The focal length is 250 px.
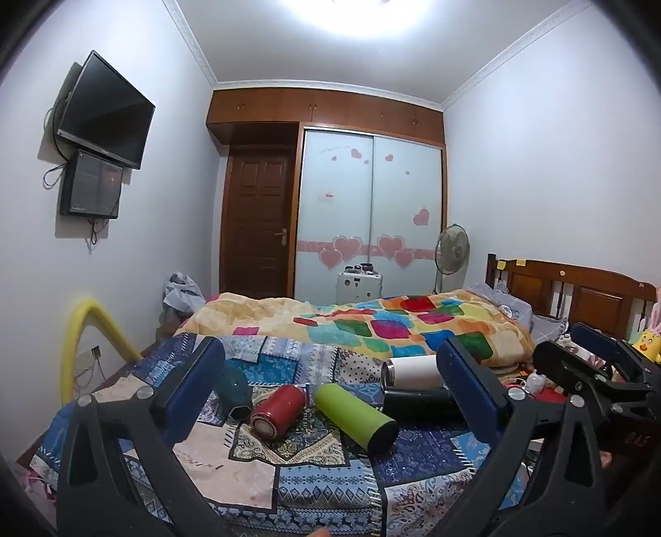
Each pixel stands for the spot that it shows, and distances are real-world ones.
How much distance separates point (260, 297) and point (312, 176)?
5.033ft

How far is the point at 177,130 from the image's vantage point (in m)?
1.580

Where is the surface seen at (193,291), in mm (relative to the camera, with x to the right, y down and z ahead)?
(-1080, 200, 1780)

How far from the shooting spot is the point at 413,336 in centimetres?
96.9

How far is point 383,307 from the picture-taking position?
133.1 centimetres

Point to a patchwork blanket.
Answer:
[313, 488]

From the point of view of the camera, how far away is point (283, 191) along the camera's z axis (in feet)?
9.338

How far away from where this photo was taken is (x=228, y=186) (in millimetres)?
2786

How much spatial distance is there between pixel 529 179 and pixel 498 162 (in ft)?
1.217

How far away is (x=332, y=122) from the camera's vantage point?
221.3cm

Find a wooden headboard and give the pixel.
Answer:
[578, 288]

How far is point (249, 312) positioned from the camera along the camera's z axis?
3.235 ft

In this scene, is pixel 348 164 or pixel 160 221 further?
pixel 348 164

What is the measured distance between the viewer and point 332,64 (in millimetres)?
1776

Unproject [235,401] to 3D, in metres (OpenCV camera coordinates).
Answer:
(-0.164, 0.232, 0.370)

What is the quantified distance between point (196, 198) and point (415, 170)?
2.227 metres

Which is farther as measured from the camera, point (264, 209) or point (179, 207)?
point (264, 209)

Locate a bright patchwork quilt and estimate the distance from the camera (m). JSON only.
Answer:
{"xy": [372, 326], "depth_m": 1.012}

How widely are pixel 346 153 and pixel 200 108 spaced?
5.040 ft

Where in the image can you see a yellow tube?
(71, 340)

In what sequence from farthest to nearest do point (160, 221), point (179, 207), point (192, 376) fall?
point (179, 207) → point (160, 221) → point (192, 376)
